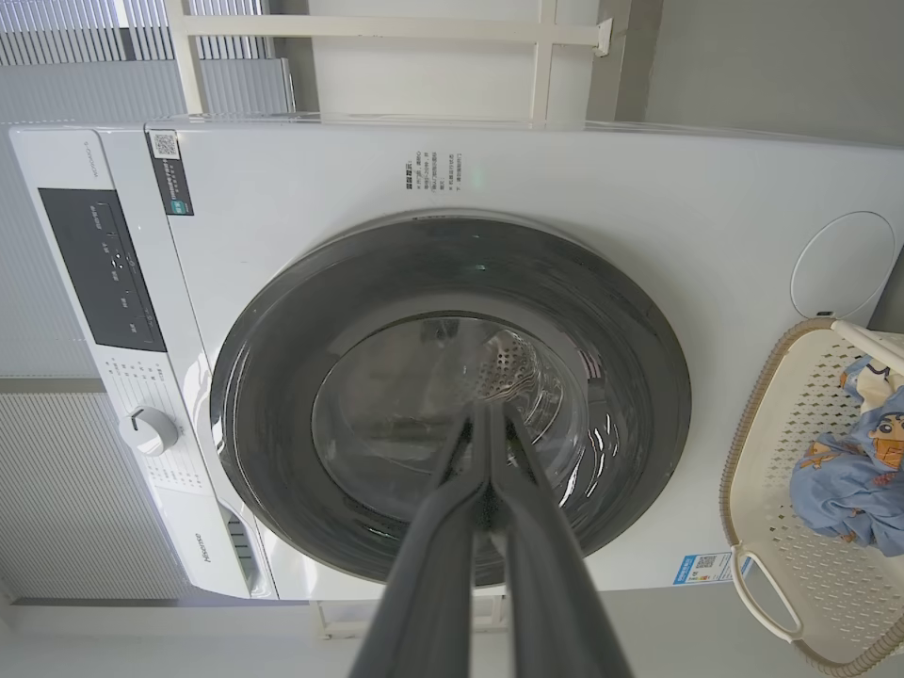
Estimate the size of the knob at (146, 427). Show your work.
True size ≈ 5.2 cm
Edge pixels: (134, 410), (163, 451)
Size in pixels = √((163 - 134)² + (451 - 410)²) = 50 px
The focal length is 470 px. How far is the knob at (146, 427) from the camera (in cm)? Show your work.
Depth = focal length × true size / size in pixels = 470 × 5.2 / 50 = 48.9 cm
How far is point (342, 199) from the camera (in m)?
0.380
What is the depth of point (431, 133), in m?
0.359
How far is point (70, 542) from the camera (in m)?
2.124
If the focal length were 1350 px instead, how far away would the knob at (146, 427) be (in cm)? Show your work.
Depth = focal length × true size / size in pixels = 1350 × 5.2 / 50 = 140.4 cm
